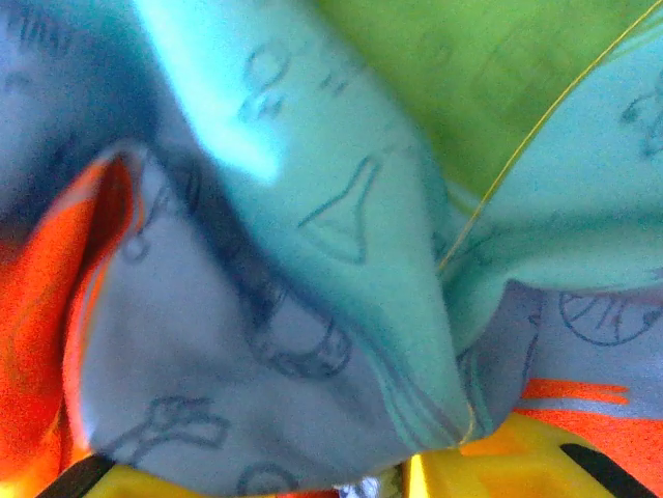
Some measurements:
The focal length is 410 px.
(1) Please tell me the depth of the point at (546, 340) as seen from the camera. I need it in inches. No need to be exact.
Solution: 4 inches
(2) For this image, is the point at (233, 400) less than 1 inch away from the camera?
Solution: nope
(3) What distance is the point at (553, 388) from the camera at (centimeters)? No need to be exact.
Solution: 9 centimeters
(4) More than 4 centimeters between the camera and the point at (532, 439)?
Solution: yep
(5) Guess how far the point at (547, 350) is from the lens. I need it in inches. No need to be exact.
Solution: 4 inches
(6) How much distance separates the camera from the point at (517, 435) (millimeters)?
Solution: 66 millimeters
